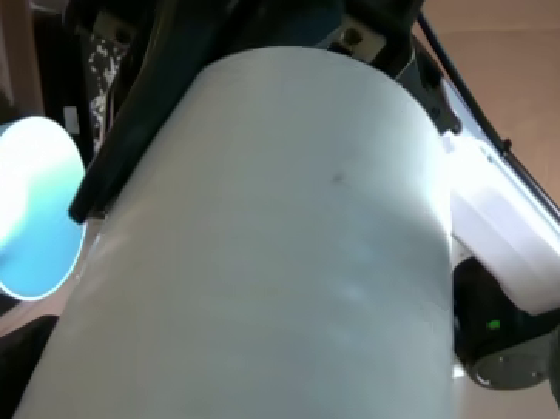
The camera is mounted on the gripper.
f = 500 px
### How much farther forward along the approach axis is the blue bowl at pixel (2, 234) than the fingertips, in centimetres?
23.3

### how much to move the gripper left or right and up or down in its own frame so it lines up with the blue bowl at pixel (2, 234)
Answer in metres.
0.220 to the left, 0.130 down

